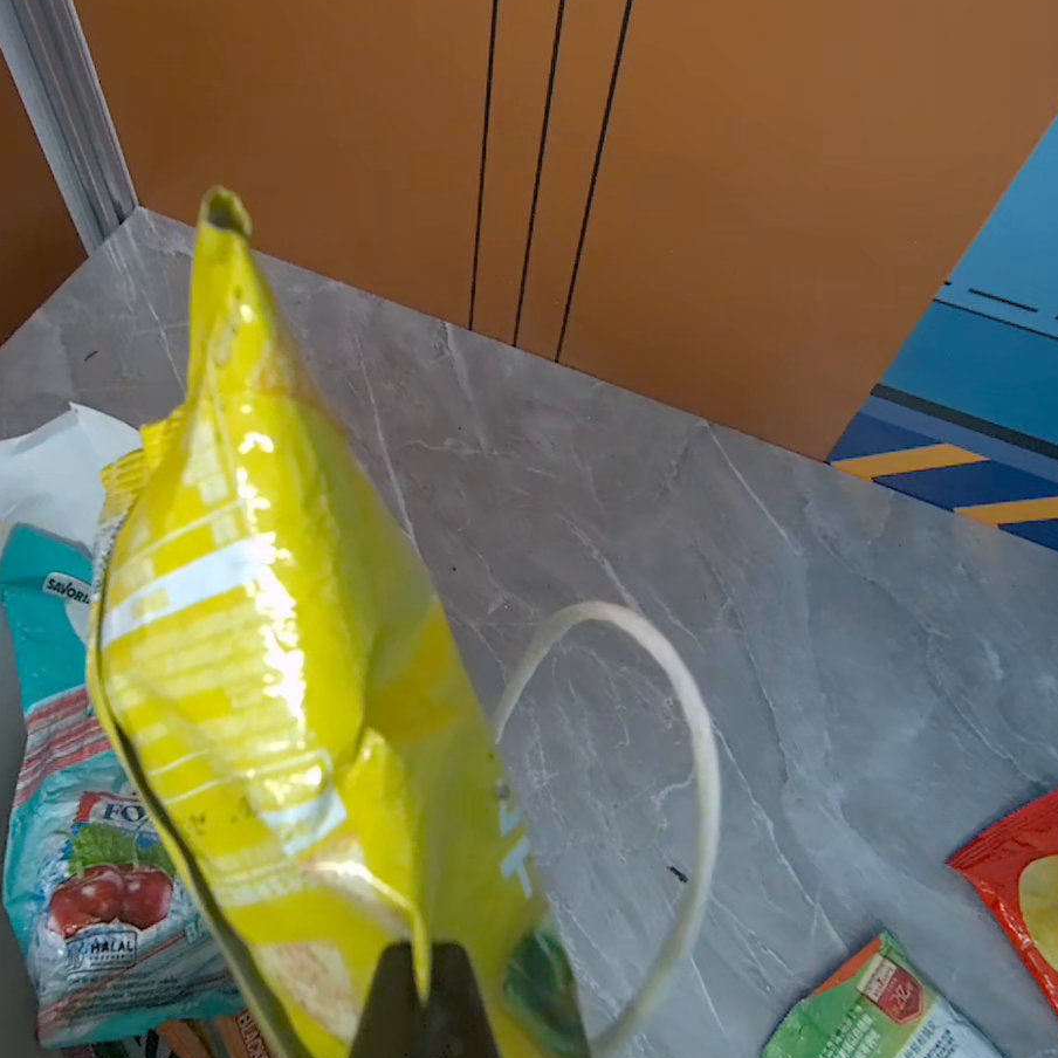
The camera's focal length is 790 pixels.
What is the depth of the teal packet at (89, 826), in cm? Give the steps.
Physical size ≈ 15.1 cm
Edges: (13, 529), (143, 1032)
Apparent size = sqrt((143 - 13)^2 + (1032 - 529)^2) = 520 px
Distance from the camera = focal length * physical size / apparent size = 790 * 15.1 / 520 = 22.9 cm
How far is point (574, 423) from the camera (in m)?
0.581
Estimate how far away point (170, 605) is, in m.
0.091
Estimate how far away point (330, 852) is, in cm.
8.8
